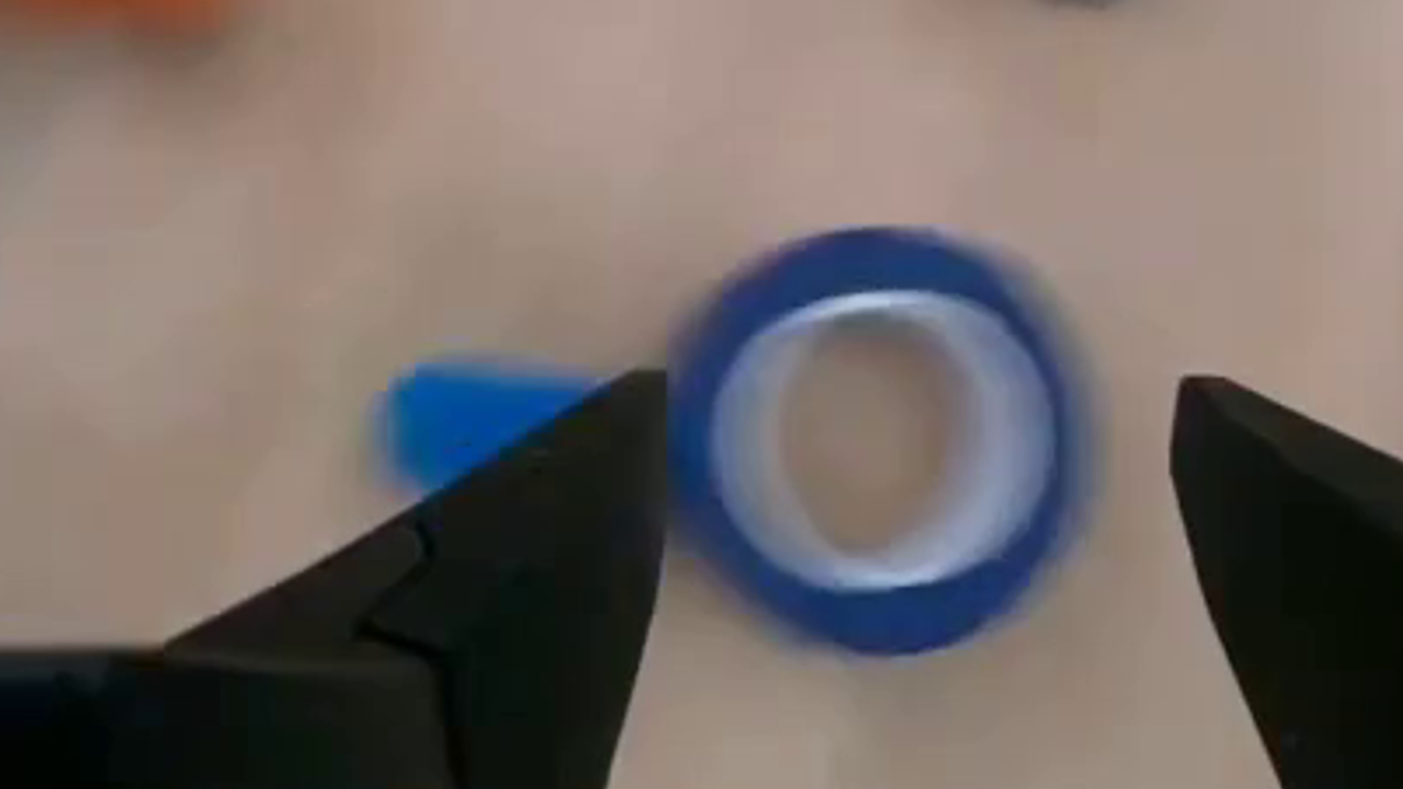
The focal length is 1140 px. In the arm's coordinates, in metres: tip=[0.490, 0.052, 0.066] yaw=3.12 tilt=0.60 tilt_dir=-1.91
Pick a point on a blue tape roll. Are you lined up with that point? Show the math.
Blue tape roll: pixel (891, 602)
Where the gripper would land if lowered straight down: (804, 449)
Gap right in the image ≈ 0.008 m
Gap up in the image ≈ -0.022 m
Image right, in the arm's axes = (cos(yaw), sin(yaw)) = (cos(3.12), sin(3.12)) = (-1.000, 0.022)
Image up, in the arm's axes = (-sin(yaw), cos(yaw)) = (-0.022, -1.000)
Move = gap right × image right + gap up × image up = 0.008 × (-1.000, 0.022) + (-0.022) × (-0.022, -1.000) = (-0.008, 0.022) m
Goal = tip + move = (0.490, 0.052) + (-0.008, 0.022) = (0.482, 0.074) m
Length of the move = √((-0.008)² + 0.022²) = 0.023 m
Lined up (within 0.02 m)? 0.023 ≥ 0.02, so no
